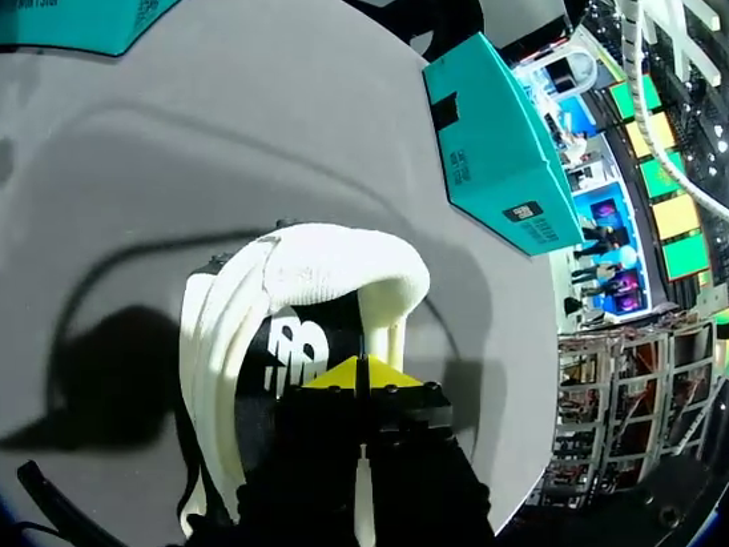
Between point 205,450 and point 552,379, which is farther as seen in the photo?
point 552,379

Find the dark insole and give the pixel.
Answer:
(278, 348)

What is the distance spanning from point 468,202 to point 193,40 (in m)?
0.37

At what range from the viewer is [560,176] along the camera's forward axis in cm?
52.3

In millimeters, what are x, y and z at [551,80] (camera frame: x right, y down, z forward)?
(4151, -4146, 4081)

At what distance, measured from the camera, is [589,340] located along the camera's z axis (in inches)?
67.55

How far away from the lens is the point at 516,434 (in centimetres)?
40.2

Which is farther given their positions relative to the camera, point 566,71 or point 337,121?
point 566,71

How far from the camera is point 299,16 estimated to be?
0.24 metres

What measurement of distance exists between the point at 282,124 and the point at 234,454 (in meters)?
0.23

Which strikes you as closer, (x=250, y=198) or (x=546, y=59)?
(x=250, y=198)

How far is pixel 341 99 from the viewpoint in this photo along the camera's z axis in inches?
10.13

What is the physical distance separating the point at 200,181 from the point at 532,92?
6.48 m

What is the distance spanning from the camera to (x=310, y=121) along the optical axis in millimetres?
225

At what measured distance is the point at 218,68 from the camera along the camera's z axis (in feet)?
0.55

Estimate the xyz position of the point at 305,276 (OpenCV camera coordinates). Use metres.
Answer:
(-0.018, 0.001, 0.085)

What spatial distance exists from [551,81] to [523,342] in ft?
22.28

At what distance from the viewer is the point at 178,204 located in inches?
5.67
